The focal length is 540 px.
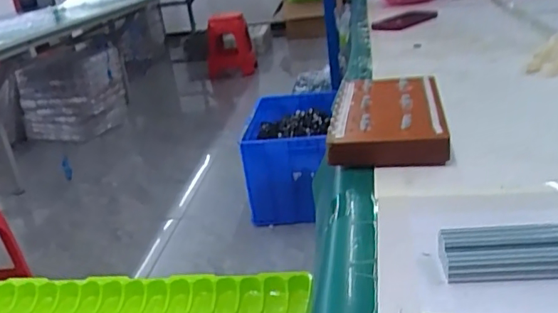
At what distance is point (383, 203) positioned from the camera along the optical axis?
457mm

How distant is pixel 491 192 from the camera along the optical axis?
0.46 metres

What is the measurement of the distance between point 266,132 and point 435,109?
6.355 feet

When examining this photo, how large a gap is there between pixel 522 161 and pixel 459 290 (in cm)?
20.3

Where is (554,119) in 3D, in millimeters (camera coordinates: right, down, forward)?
(295, -40, 579)

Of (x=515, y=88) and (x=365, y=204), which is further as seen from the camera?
(x=515, y=88)

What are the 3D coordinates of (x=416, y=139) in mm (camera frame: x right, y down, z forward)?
(131, -16, 517)

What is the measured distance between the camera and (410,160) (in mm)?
526

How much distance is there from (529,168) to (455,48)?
0.53 meters

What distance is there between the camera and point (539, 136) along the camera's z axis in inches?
21.43

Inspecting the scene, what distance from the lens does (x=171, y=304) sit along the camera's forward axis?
2.350 ft

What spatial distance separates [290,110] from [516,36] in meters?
1.56

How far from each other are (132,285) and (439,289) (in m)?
0.49

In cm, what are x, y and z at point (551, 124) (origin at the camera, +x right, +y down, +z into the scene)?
(28.7, -3.4, 56.8)

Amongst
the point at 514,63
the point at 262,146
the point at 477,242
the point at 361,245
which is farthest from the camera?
the point at 262,146

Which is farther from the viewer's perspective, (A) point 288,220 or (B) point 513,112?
(A) point 288,220

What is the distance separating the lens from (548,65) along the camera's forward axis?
0.78 metres

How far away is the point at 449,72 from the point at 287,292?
41.7 centimetres

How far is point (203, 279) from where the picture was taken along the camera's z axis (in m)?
0.70

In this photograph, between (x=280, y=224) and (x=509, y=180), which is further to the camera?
(x=280, y=224)

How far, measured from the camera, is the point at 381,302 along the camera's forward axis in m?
0.34

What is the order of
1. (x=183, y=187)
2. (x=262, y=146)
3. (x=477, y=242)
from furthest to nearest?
(x=183, y=187)
(x=262, y=146)
(x=477, y=242)

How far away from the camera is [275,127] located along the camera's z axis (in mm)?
2479
